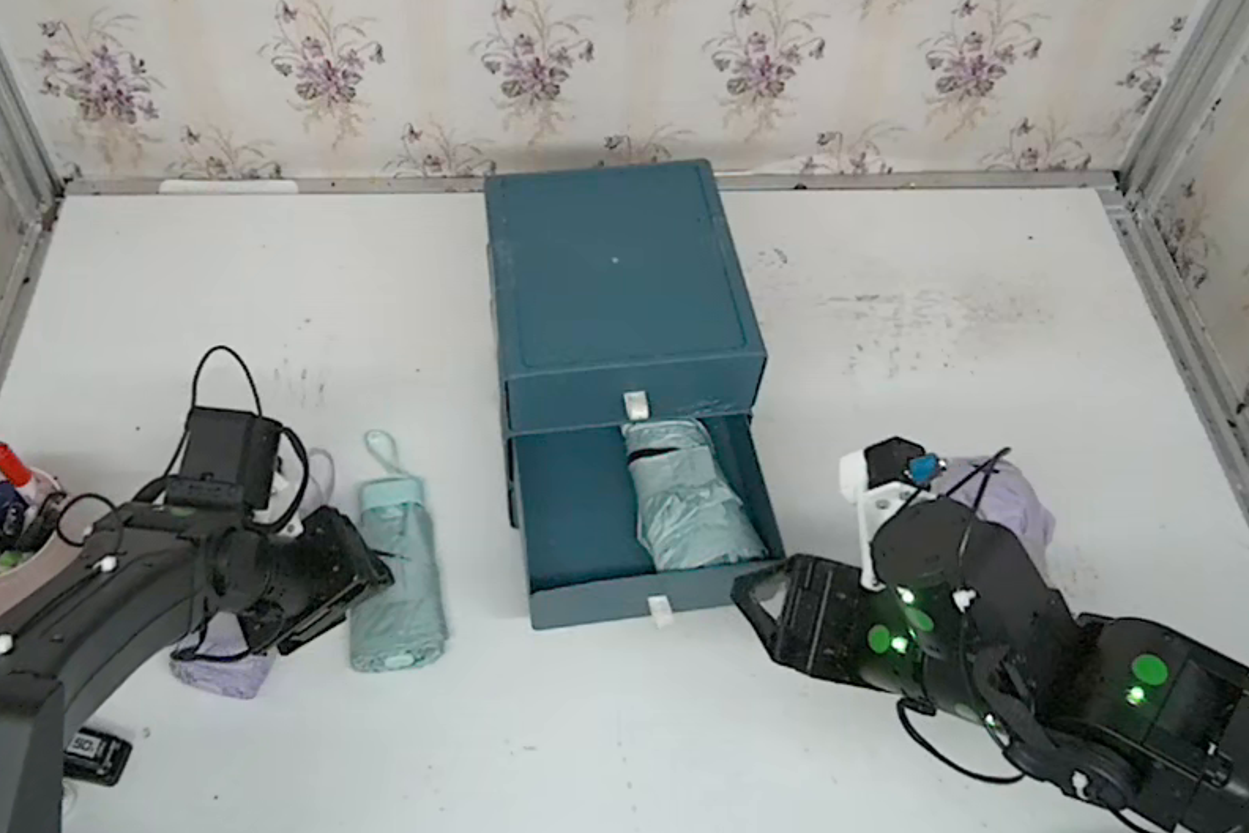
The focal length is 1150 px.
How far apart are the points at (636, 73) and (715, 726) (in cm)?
63.2
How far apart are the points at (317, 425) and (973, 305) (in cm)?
64.3
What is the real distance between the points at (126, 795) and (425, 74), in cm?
69.9
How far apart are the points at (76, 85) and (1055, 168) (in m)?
1.049
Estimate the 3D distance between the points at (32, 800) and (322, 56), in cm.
83.0
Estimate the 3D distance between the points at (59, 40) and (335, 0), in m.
0.275
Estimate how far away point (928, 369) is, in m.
1.087
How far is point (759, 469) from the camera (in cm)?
85.7
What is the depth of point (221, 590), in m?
0.676
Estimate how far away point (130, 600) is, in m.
0.575
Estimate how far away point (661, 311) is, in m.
0.836
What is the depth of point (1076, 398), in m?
1.074
